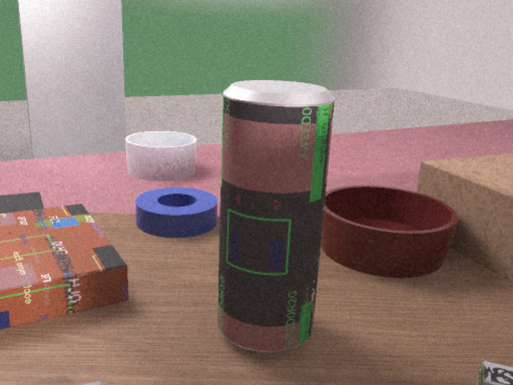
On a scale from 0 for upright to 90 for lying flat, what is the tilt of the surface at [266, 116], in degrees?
0

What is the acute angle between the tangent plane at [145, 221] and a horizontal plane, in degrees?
90

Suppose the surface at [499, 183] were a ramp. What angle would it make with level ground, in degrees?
0

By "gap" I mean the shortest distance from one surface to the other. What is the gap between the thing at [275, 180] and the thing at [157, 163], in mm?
249

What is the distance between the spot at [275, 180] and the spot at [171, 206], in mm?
225

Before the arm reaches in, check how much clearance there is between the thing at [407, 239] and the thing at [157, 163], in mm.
181

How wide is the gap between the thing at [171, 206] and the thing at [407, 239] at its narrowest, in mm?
83

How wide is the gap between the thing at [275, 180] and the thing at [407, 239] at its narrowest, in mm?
69

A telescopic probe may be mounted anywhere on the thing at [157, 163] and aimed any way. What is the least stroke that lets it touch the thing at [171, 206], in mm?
77

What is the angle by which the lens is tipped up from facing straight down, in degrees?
71

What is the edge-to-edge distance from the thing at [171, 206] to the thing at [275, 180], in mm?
107

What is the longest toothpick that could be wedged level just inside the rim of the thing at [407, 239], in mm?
92

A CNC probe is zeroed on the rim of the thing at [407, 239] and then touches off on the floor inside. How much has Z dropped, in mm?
27

